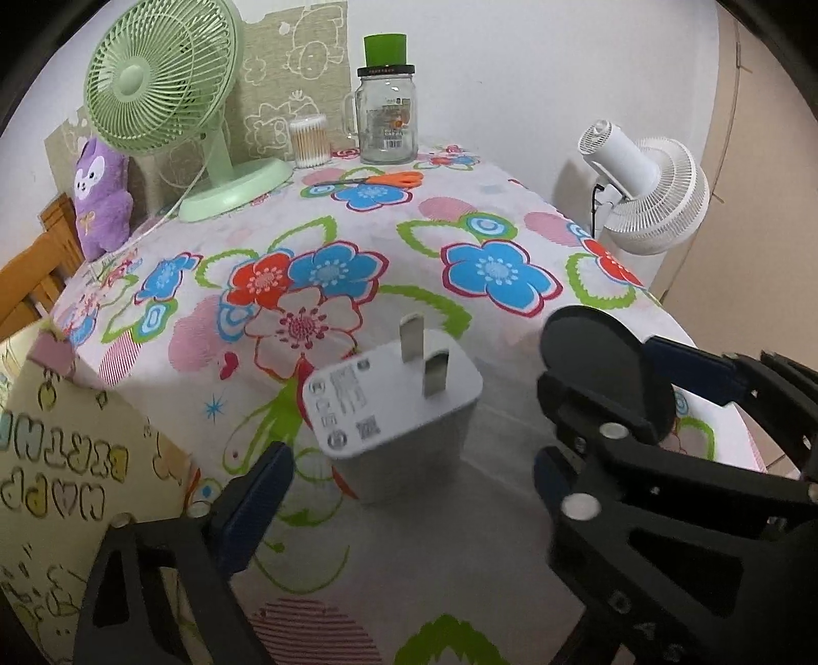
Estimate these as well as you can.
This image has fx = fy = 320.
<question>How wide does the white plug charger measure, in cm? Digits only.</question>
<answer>4.6</answer>
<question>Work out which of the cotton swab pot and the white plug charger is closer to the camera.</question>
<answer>white plug charger</answer>
